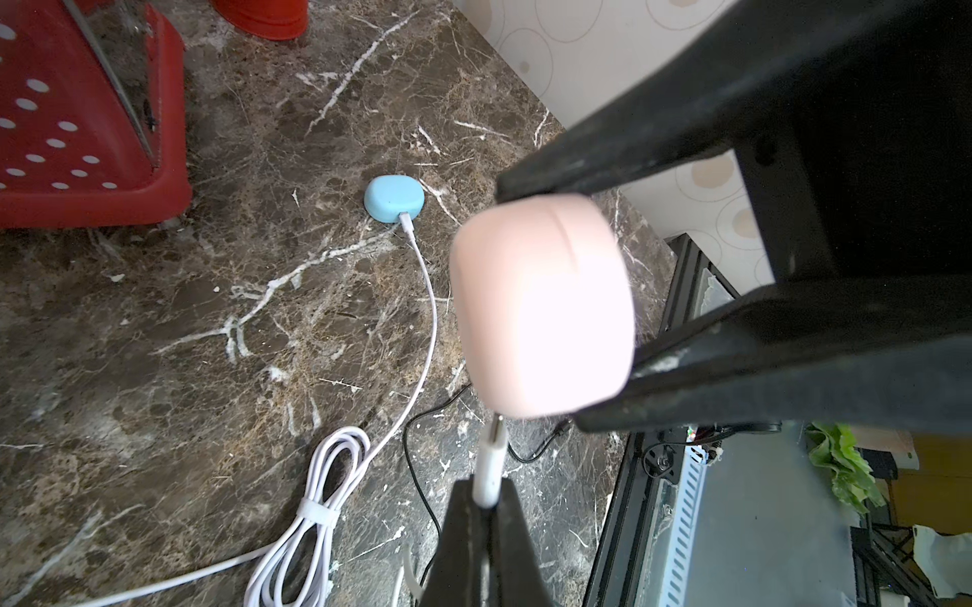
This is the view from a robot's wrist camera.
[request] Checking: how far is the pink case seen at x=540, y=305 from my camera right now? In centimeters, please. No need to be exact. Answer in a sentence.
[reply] The range from the camera to the pink case seen at x=540, y=305 is 5 centimeters.
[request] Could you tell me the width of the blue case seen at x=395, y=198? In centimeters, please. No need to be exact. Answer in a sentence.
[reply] To grasp the blue case seen at x=395, y=198, the gripper must open about 6 centimeters.
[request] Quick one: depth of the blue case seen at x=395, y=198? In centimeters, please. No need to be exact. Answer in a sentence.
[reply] The depth of the blue case seen at x=395, y=198 is 33 centimeters.
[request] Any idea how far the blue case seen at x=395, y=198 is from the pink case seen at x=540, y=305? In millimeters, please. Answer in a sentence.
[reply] In the real scene, the blue case seen at x=395, y=198 and the pink case seen at x=540, y=305 are separated by 311 millimeters, point to point.
